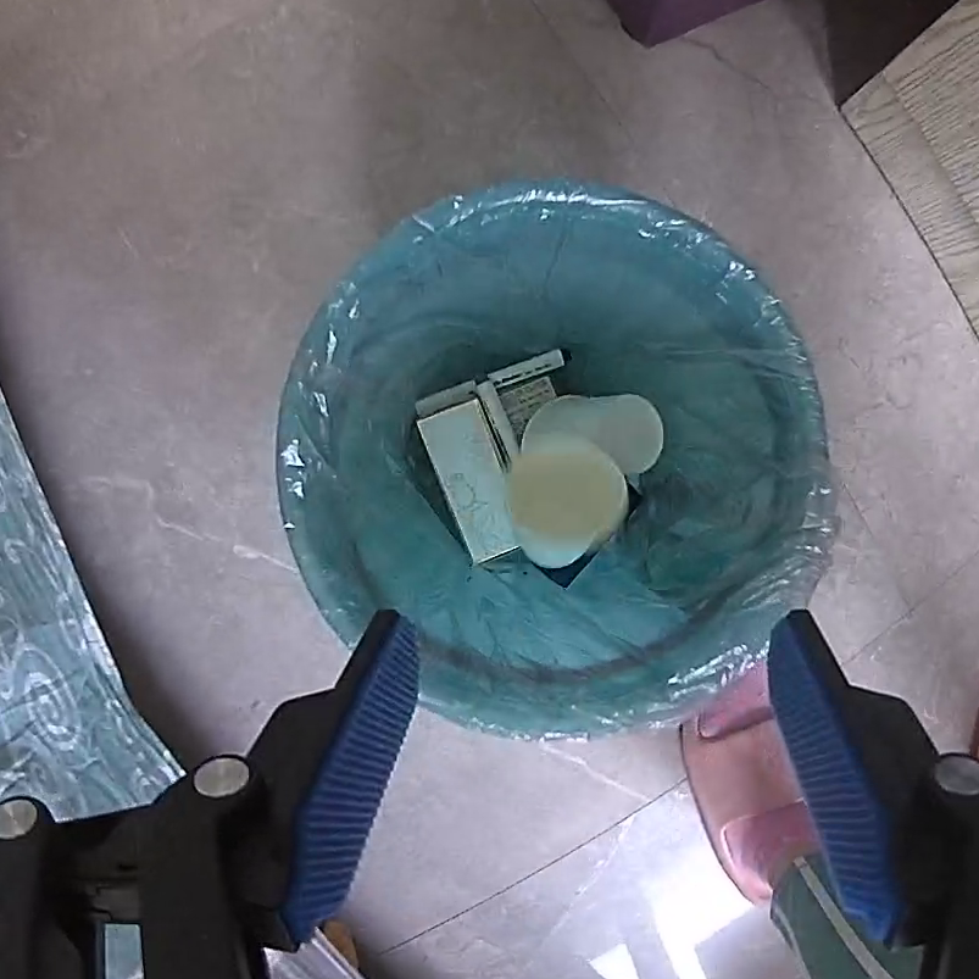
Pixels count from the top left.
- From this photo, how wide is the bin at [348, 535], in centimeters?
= 23.5
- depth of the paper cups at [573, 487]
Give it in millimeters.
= 447
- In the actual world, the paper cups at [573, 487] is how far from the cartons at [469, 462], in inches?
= 3.7
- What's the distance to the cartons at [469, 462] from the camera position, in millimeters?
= 506
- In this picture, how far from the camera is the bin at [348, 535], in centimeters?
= 32.7
